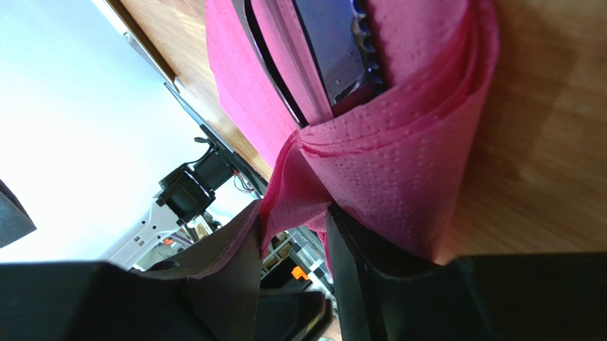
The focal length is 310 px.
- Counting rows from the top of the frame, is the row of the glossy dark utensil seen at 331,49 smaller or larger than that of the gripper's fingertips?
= smaller
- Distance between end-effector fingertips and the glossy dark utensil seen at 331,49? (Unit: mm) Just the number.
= 99
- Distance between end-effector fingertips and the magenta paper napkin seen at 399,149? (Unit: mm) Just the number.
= 96
